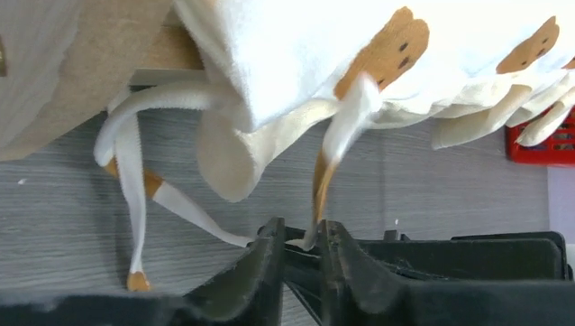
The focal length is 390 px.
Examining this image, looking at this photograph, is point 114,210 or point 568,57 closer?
point 114,210

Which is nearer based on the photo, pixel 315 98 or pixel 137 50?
pixel 137 50

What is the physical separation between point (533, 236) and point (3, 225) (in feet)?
0.788

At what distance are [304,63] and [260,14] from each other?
19mm

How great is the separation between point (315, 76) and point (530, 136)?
14.55 inches

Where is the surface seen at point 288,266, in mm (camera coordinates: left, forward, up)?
(-1, 156, -42)

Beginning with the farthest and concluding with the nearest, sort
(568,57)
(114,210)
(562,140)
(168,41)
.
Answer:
(562,140) → (568,57) → (114,210) → (168,41)

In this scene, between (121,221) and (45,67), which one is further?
(121,221)

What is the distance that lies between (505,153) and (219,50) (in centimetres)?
60.5

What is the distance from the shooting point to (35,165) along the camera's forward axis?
0.201 m

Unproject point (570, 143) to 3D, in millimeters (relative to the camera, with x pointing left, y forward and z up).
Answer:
(-399, 518, 28)

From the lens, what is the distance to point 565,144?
527mm

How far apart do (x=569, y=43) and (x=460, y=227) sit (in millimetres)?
294

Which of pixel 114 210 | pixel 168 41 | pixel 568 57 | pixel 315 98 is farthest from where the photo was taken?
pixel 568 57

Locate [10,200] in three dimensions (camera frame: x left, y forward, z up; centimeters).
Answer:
(13.2, 19.4, -1.8)

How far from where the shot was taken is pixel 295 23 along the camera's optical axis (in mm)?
108

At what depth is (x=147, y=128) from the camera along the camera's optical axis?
0.239 meters

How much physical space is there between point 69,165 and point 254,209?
0.120 meters

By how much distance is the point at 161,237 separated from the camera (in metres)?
0.238

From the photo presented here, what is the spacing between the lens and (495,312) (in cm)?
3.6

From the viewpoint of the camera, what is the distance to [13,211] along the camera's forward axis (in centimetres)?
19.4

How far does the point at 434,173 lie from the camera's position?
450 millimetres

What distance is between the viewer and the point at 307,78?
0.389ft
